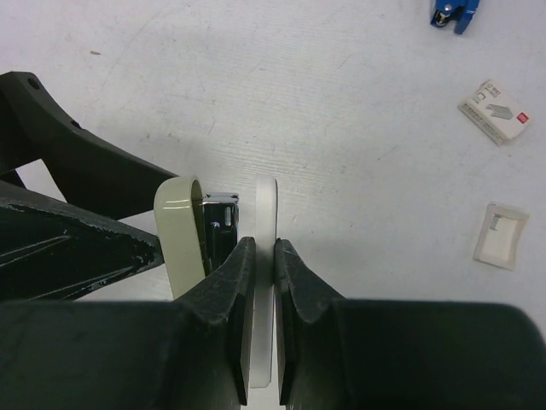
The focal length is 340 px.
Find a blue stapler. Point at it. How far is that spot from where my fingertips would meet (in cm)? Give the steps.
Where the fingertips would meet: at (264, 246), depth ≈ 14.9 cm
Blue stapler: at (461, 14), depth ≈ 29.6 cm
Ahead = object depth − fingertip depth = 29.6 − 14.9 = 14.7 cm
Right of the fingertips ≈ 17.3 cm
Down from the fingertips ≈ -18.7 cm
Distance = √(ahead² + right² + down²) = √(14.7² + 17.3² + (-18.7)²) = 29.4 cm
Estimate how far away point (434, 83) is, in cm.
31.8
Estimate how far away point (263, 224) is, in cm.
13.4
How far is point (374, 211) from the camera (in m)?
0.32
